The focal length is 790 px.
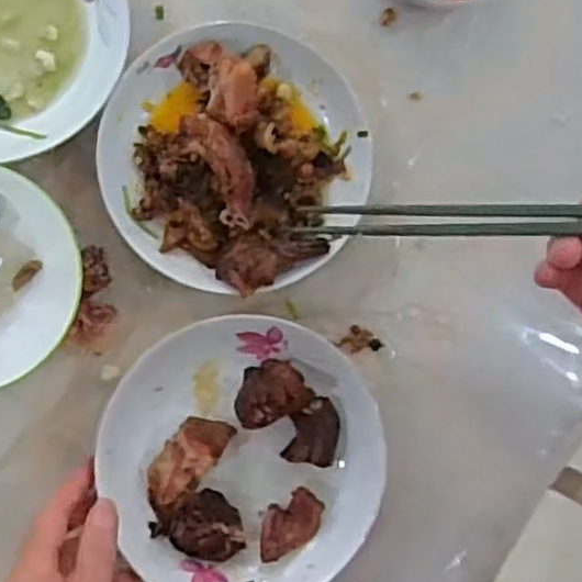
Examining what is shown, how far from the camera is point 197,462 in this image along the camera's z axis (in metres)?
0.474

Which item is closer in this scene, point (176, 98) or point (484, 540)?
point (176, 98)

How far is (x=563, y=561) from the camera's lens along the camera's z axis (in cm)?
130.1

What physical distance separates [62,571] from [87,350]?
0.125m

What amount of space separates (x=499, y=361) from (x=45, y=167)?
0.321 metres

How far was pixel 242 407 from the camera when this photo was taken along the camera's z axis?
479 mm

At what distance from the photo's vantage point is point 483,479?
0.546 metres

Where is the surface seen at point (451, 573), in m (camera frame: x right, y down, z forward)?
(0.105, 0.184, 0.543)

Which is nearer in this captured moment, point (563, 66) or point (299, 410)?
point (299, 410)

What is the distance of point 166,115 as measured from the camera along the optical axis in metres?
0.488

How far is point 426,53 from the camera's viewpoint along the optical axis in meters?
0.522

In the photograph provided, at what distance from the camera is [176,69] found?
47.9 centimetres

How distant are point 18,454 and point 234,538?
141 mm

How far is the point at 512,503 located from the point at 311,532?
14.4 cm

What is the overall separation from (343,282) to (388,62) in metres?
0.152

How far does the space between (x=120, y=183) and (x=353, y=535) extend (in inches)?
10.10

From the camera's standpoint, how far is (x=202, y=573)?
493 millimetres

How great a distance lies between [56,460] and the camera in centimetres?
49.3

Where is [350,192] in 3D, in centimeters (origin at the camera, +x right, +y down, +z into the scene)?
(3.7, -6.2, 49.4)

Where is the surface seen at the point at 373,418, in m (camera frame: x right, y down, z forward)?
(0.050, 0.078, 0.497)
